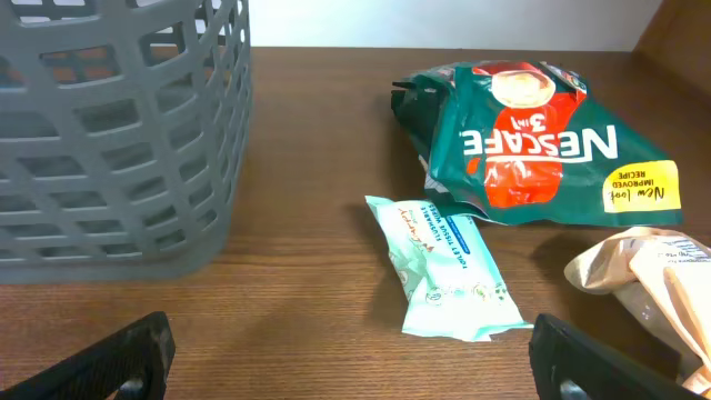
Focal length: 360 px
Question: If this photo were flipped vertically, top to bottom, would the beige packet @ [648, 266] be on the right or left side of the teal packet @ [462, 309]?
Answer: right

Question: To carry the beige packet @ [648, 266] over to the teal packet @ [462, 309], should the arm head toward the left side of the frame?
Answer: yes

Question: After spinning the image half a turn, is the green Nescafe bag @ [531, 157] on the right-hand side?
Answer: no

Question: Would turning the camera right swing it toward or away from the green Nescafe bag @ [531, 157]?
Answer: toward

